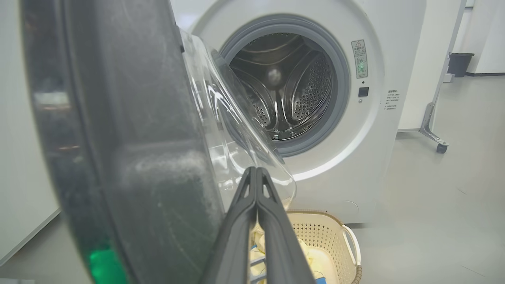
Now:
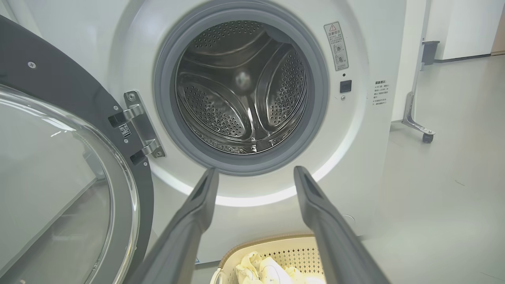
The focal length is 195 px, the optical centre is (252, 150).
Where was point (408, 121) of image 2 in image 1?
[425, 131]
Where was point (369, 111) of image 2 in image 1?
[381, 114]
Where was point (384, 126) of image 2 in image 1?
[391, 130]
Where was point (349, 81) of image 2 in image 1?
[367, 88]
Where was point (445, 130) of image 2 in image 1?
[460, 144]
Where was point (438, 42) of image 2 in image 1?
[472, 55]
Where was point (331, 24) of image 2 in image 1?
[357, 41]
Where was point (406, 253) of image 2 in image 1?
[400, 243]
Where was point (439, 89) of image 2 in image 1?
[464, 103]
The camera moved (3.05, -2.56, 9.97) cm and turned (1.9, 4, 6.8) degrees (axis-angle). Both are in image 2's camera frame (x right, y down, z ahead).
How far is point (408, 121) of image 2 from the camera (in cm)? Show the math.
Match in image 1: (425, 131)
Lens distortion: small
With the camera's turn undone = (425, 131) rotated by (-1.9, -4, -6.8) degrees = (399, 120)
Shift in x = 399 - 408 = -9 px, too small to triangulate
Depth by eye ~ 106.7 cm
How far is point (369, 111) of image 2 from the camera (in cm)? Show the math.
Match in image 1: (381, 114)
Lens distortion: small
With the camera's turn undone = (381, 114) rotated by (-1.9, -4, -6.8) degrees = (357, 108)
Shift in x = 357 - 369 = -12 px
Pixels from centre = 357 - 252 = 105 px
Depth = (focal length * move right - pixels from centre * move ahead) / shift = (195 * 3.05 - 105 * 9.97) / (-12) = (594.75 - 1046.85) / (-12) = -452.1 / (-12) = 37.7 cm
